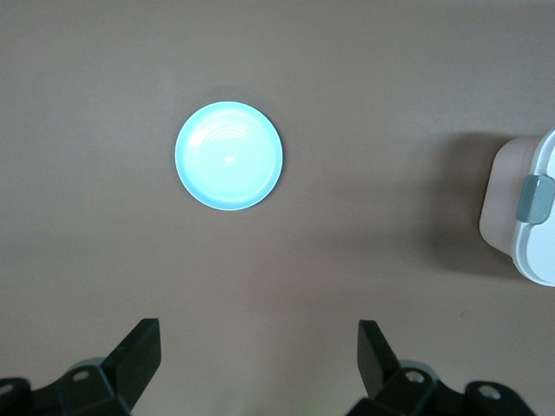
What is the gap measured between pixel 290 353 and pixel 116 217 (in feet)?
1.379

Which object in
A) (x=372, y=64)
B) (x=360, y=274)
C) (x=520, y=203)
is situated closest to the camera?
(x=520, y=203)

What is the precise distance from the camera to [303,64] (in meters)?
0.571

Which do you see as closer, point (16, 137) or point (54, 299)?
point (16, 137)

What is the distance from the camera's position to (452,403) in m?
0.099

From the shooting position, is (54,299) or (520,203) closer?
(520,203)

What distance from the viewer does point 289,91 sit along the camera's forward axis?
0.579 meters

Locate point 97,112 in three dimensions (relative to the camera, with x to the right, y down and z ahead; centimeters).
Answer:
(-31.6, -16.8, 59.1)

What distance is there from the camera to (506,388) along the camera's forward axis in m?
0.096

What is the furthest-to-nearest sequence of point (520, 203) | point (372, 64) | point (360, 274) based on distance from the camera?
point (360, 274), point (372, 64), point (520, 203)

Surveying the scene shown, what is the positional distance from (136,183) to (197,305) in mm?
254

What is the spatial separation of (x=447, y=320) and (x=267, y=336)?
348mm

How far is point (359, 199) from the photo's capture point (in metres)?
0.605

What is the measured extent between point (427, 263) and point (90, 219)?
0.631m

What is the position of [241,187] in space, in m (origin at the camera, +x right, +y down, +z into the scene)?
(-0.065, -0.037, 0.602)

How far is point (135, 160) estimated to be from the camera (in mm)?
603

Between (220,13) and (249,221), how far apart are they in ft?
1.165

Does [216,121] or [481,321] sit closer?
[216,121]

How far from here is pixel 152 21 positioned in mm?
566

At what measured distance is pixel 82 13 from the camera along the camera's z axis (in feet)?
1.856

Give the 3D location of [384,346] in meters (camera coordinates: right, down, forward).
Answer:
(0.040, 0.052, 0.125)

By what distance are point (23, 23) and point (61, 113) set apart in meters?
0.153

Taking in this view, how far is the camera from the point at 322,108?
582 millimetres
